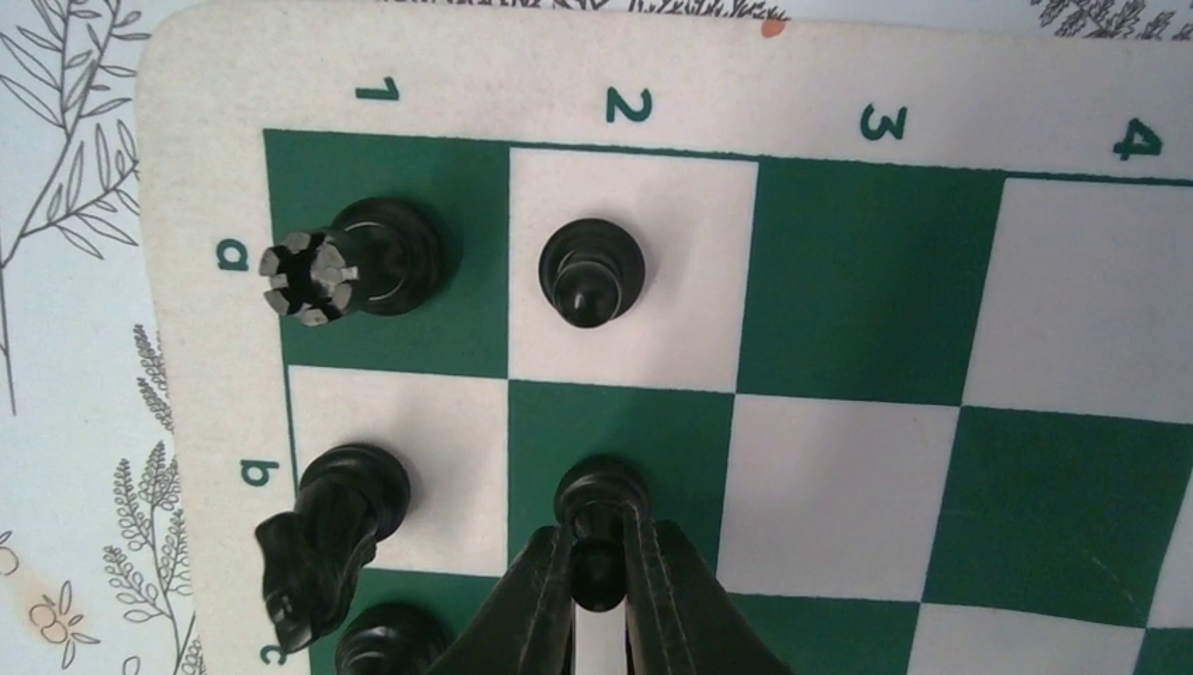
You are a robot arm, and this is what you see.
Determine the distance from the rook at [369, 256] to the board at [844, 72]. Tell me briefly.
Answer: ~0.07 metres
What is the maximum extent of the knight? Tell me briefly.
Answer: Somewhere around 0.03 metres.
Determine the distance from the knight at [331, 528] to the black pawn at [602, 492]. Answer in a sentence.
Answer: The distance is about 0.04 metres.
